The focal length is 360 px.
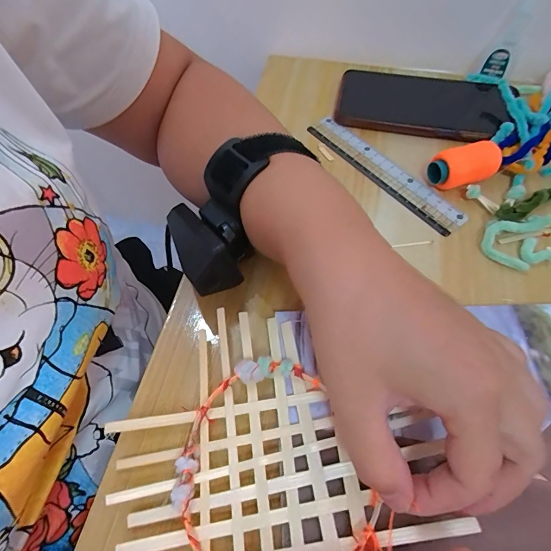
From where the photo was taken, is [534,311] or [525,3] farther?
[525,3]

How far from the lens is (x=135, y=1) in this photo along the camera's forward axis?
0.222 m

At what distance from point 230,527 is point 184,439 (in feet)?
0.163

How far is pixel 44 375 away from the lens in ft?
0.543

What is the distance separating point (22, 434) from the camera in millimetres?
155

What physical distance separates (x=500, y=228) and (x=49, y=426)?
0.307 m

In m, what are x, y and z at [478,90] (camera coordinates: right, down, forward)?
(0.203, -0.186, 0.362)

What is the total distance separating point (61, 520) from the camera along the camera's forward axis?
0.683 feet

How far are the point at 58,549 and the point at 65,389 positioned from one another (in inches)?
4.48

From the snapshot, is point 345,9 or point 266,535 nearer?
point 266,535

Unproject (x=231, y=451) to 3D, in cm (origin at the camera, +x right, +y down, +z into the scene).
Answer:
(-2.4, 9.6, 19.2)

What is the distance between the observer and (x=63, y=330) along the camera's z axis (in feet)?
0.567

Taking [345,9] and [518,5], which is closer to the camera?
[518,5]

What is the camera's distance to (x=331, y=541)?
6.66 inches

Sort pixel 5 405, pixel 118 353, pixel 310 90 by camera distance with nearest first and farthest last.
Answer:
pixel 5 405
pixel 118 353
pixel 310 90

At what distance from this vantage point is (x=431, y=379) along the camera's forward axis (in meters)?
0.137

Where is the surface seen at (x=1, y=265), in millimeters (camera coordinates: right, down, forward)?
(-111, -4, 141)

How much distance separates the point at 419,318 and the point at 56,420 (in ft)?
0.571

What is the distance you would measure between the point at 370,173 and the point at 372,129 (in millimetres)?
56

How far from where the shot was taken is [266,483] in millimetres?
184

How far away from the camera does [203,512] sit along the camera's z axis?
0.586 ft

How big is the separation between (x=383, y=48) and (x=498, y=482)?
1.512 ft

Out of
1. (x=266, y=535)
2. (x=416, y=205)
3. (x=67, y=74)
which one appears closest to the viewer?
(x=266, y=535)
